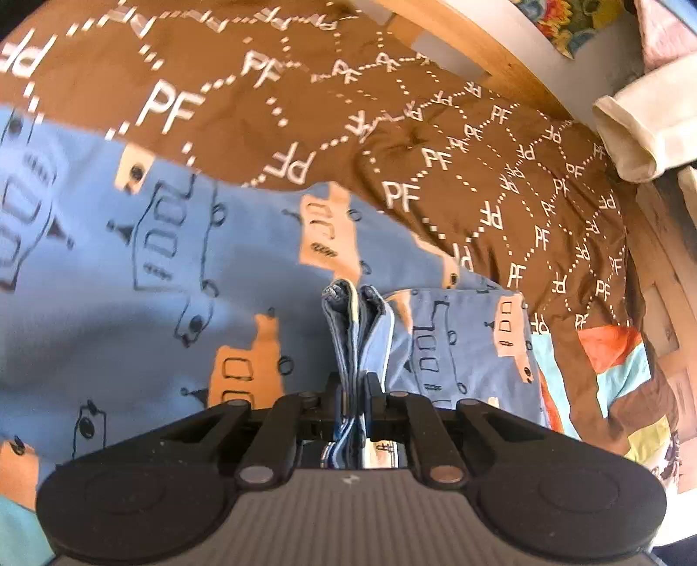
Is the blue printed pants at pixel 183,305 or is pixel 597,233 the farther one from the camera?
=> pixel 597,233
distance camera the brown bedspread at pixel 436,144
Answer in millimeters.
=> 300
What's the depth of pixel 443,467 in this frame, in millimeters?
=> 61
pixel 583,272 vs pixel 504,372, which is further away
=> pixel 583,272
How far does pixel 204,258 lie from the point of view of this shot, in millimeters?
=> 150
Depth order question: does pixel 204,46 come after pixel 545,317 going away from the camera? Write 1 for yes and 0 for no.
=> 0
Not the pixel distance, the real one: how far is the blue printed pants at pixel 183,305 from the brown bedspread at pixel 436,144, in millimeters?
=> 287
